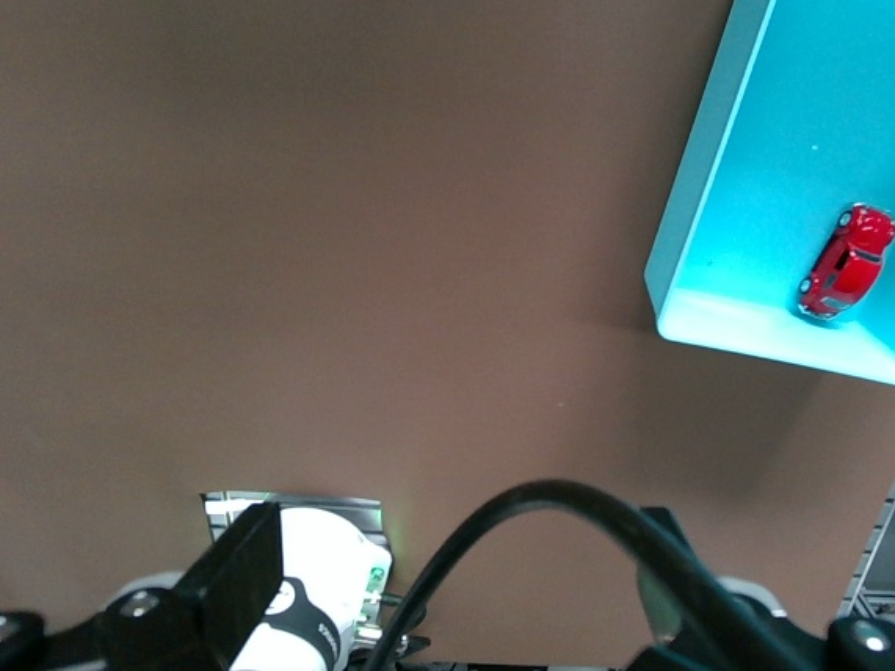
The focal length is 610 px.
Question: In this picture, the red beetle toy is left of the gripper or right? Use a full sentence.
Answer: In the photo, the red beetle toy is found to the right of the gripper.

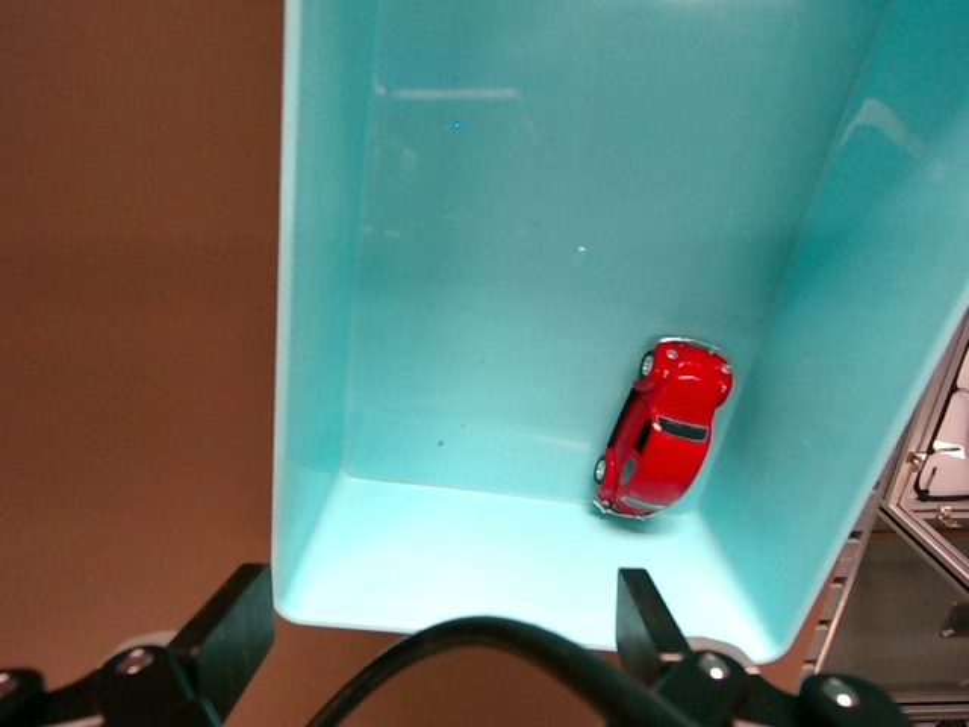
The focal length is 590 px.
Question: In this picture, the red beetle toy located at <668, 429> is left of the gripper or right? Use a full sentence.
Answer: In the photo, the red beetle toy located at <668, 429> is found to the right of the gripper.

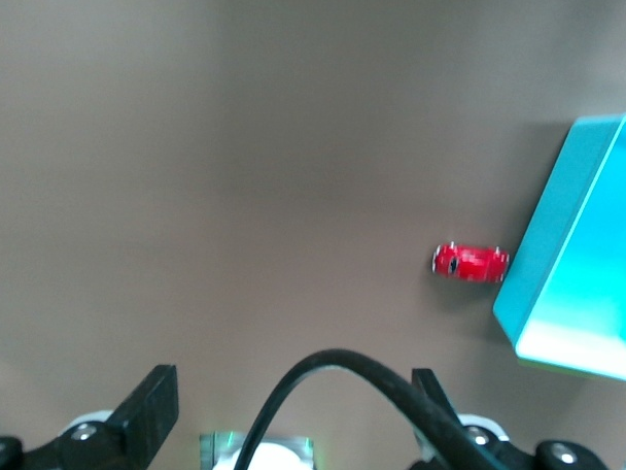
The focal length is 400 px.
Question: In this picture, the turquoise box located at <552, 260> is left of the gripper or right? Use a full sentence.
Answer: In the photo, the turquoise box is found to the right of the gripper.

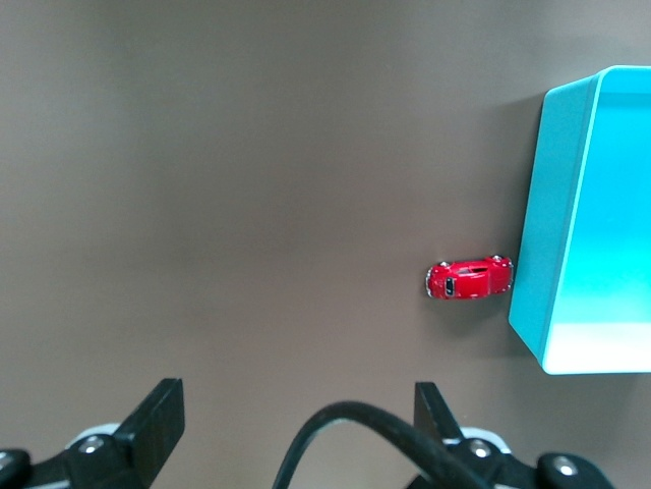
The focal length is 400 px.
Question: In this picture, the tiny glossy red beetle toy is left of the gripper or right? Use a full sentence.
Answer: In the photo, the tiny glossy red beetle toy is found to the right of the gripper.

